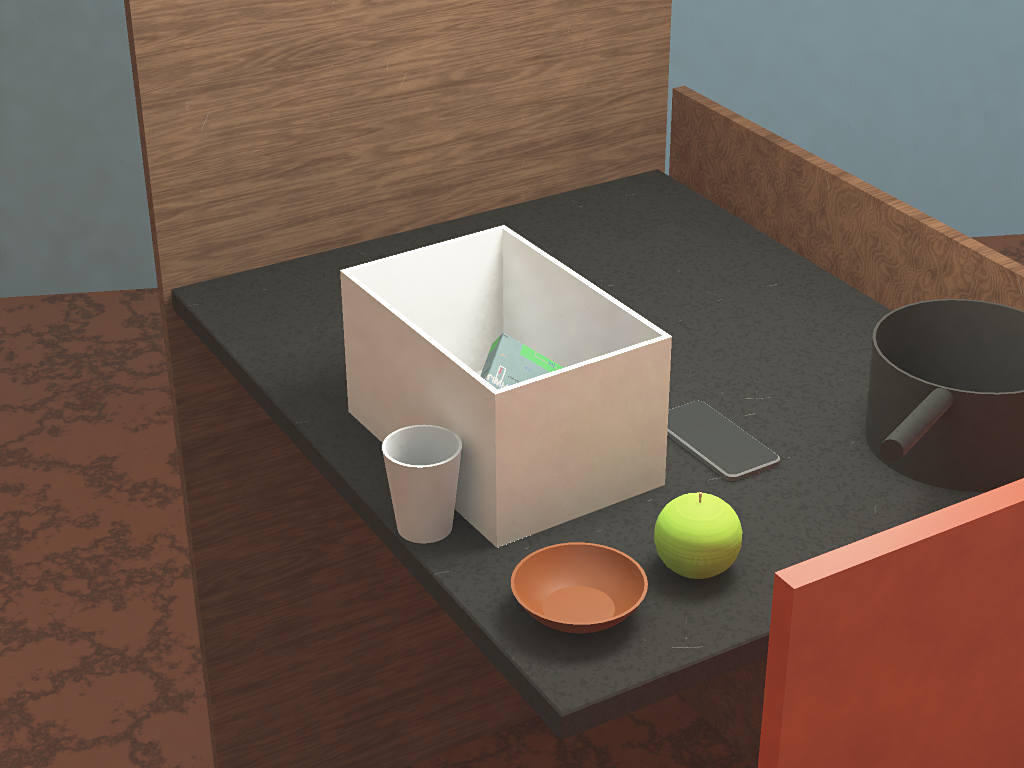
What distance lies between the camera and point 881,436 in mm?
1809

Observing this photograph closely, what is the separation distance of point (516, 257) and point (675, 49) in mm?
2244

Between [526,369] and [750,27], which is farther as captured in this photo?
[750,27]

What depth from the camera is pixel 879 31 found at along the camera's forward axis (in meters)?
4.070

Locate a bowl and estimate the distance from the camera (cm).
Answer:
[579,586], 163.2 cm

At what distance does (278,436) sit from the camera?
92.27 inches

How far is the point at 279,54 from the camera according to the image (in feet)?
6.891

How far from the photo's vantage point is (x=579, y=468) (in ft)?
5.604

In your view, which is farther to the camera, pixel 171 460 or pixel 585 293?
pixel 171 460

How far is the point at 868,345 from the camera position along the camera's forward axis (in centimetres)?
203.3

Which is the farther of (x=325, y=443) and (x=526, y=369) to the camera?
(x=325, y=443)

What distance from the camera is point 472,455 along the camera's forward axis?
66.23 inches

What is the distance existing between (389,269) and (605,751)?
3.888 feet

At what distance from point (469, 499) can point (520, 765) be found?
113.9 centimetres

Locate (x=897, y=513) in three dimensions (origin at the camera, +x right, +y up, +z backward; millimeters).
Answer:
(378, -127, -1739)

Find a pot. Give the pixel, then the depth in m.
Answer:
[963,421], 1.732 m

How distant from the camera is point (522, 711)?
282.4 cm

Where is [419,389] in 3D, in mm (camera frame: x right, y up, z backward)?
(-91, -5, -1742)

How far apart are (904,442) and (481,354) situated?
1.806 feet
